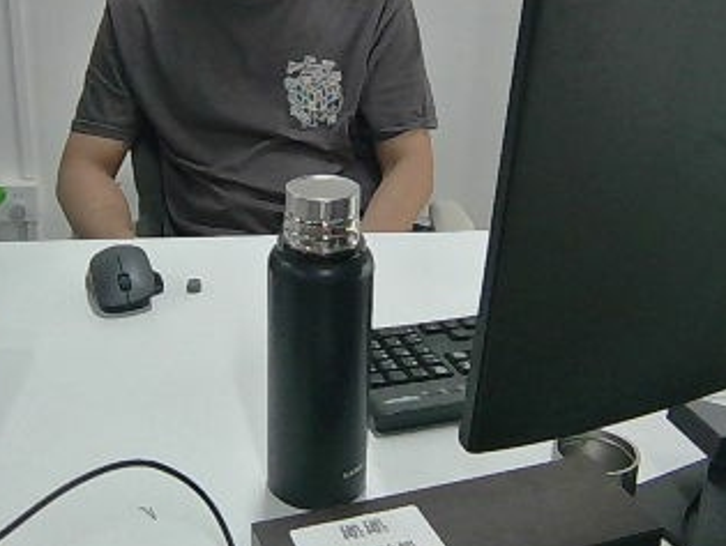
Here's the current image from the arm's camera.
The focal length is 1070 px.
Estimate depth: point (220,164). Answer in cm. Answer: Roughly 148.0 cm
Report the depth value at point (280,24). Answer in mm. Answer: Roughly 1474 mm
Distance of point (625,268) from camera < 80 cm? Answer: Yes
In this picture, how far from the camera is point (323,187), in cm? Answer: Roughly 68.0 cm
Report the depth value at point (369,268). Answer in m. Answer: Roughly 0.694 m
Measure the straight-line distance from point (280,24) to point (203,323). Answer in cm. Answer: Roughly 62.8 cm
